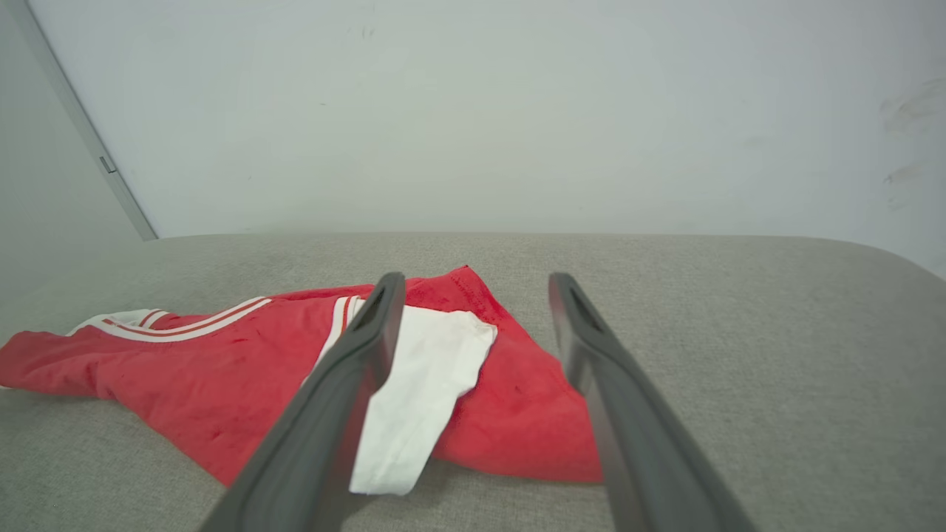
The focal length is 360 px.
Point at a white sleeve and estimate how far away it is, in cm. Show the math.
Pixel: (445, 338)
Opposite edges: (386, 493), (453, 311)
Size in pixels = √((453 - 386)² + (493 - 311)²) = 194 px
True size ≈ 12.0 cm
Distance from the camera = focal length · true size / size in pixels = 360 · 12.0 / 194 = 22.3 cm
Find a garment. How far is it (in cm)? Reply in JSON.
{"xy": [205, 374], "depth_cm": 24.2}
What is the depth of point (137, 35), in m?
0.603
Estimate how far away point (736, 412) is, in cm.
21.1
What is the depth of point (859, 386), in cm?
21.7
